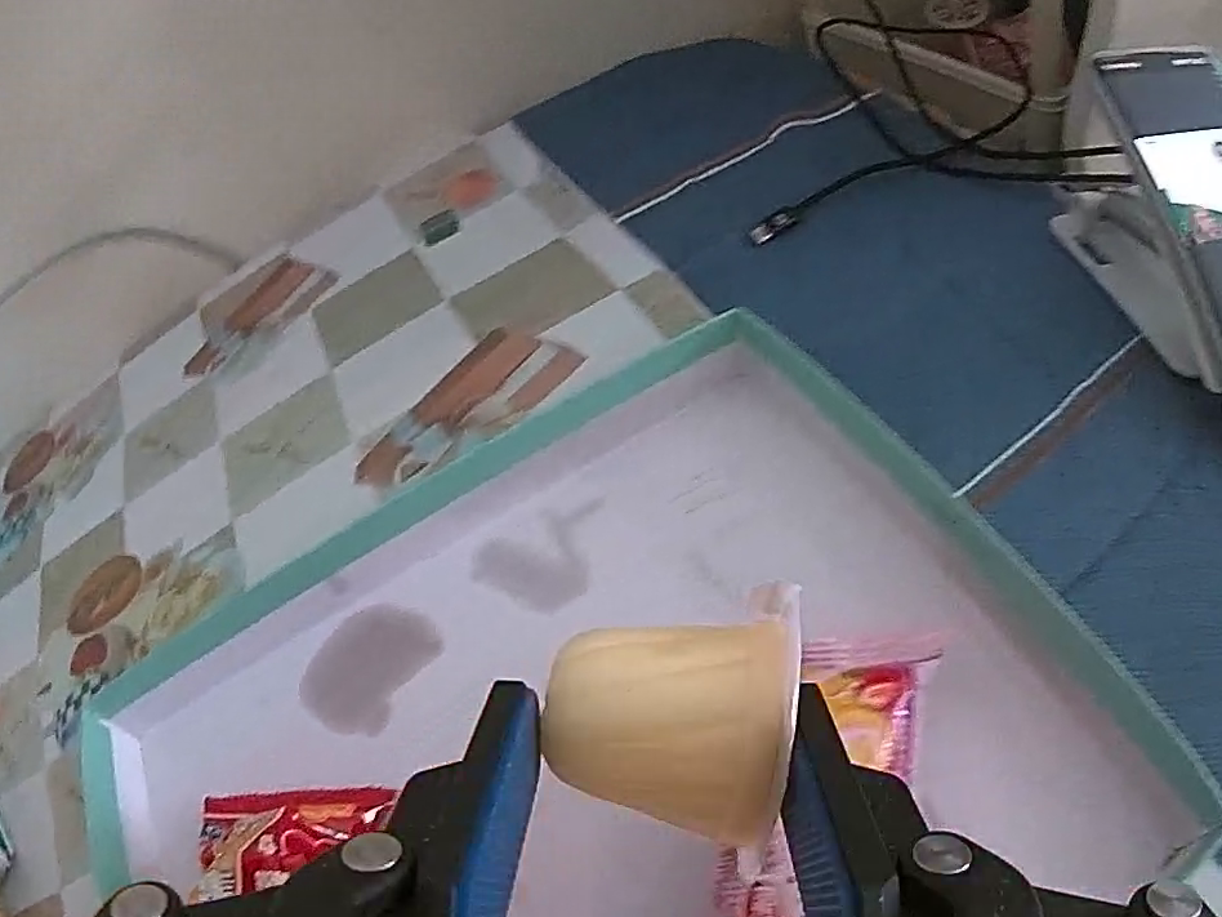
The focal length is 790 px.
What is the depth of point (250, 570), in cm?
30.0
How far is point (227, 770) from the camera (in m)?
0.244
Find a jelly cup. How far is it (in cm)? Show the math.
Location: (669, 740)
Edges: (545, 700), (794, 730)
Apparent size = sqrt((794 - 545)^2 + (730 - 700)^2) = 251 px
Physical size ≈ 3.7 cm
Depth = focal length * physical size / apparent size = 790 * 3.7 / 251 = 11.6 cm
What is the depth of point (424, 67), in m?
0.438
